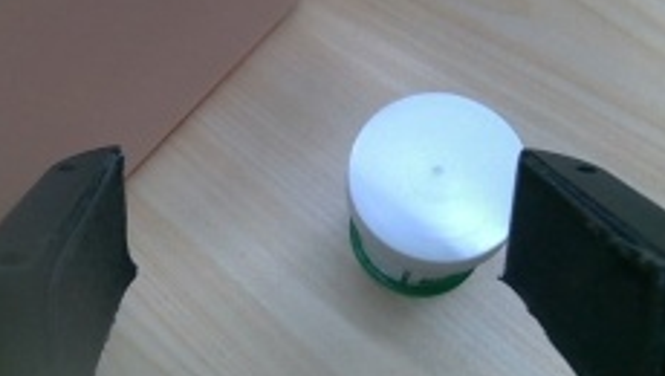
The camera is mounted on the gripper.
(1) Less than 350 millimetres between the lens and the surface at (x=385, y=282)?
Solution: yep
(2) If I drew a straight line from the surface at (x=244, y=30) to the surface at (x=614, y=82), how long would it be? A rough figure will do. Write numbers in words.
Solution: one hundred sixteen millimetres
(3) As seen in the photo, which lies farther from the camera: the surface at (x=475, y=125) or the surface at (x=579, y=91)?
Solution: the surface at (x=579, y=91)
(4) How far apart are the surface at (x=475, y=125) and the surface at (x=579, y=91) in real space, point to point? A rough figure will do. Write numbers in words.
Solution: seventy-five millimetres
